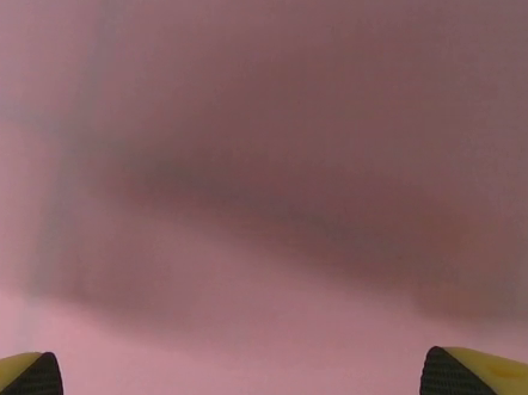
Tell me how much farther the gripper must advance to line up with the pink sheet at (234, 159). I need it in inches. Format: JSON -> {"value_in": 1.0}
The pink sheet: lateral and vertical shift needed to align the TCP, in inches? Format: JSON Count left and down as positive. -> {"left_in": 0.0, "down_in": -1.4}
